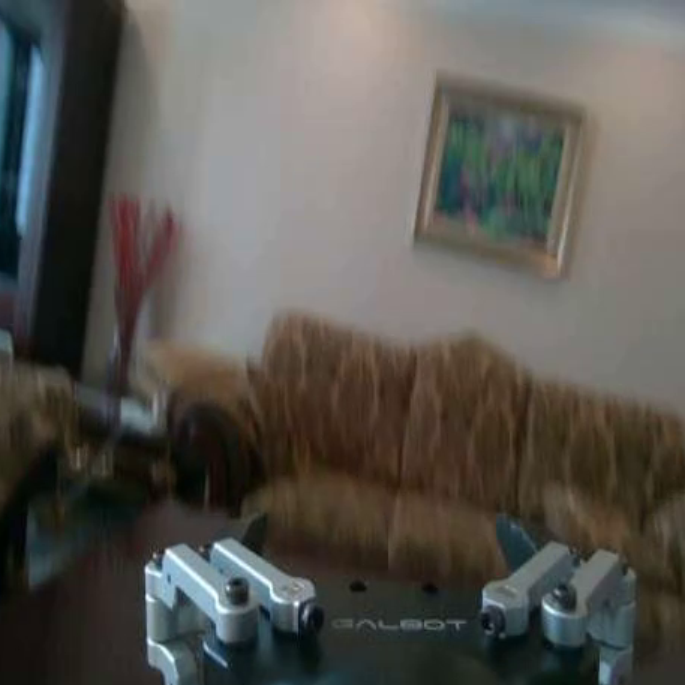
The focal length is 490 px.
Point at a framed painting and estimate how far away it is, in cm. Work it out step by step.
Position in the image: (499, 176)
Opposite edges: (425, 166), (576, 189)
Apparent span = √((576 - 425)² + (189 - 166)²) = 153 px
True span ≈ 77.2 cm
Distance = focal length × true span / apparent span = 490 × 77.2 / 153 = 247.2 cm
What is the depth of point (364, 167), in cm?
259.6
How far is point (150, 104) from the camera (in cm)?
272.8
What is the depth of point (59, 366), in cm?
257.6
